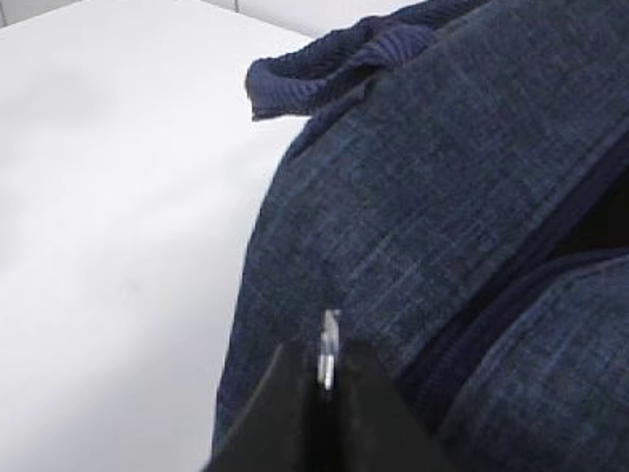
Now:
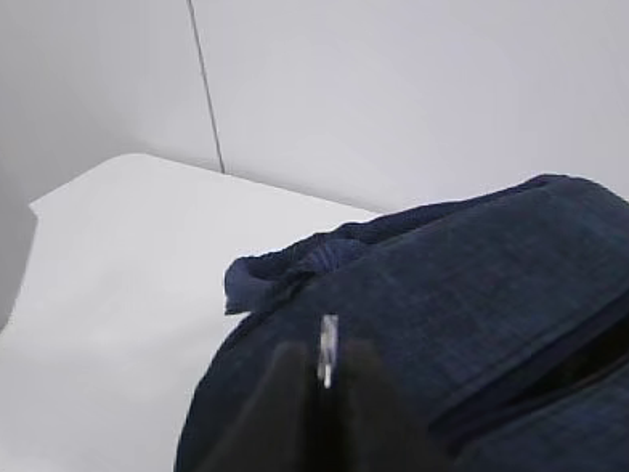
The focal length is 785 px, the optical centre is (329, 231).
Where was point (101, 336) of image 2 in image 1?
[100, 134]
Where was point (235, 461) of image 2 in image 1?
on the gripper
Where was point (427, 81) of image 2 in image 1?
out of view
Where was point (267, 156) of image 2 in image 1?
out of view
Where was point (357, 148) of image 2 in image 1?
out of view
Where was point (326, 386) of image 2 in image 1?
on the gripper
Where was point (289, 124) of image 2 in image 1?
out of view
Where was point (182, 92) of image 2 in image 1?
out of view
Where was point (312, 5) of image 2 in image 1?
out of view
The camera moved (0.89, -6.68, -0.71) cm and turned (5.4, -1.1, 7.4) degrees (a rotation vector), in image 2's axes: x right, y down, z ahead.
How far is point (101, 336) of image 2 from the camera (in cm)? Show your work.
Match in image 1: (100, 134)
Lens distortion: small
Corrected for the turn = (100, 134) rotated by (-5.4, 1.1, -7.4) degrees = (112, 238)
Disparity in y = 238 − 336 = -98 px
Pixels from centre = 238 − 231 = 7 px
Depth = (focal length × move down − pixels from centre × move ahead) / disparity = (785 × (-6.68) − 7 × (-0.71)) / (-98) = (-5243.8 − (-4.97)) / (-98) = -5238.83 / (-98) = 53.5 cm
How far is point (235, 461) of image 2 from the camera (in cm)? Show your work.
Match in image 1: it moves with the camera, so can't triangulate
Depth by eye ≈ 8.4 cm
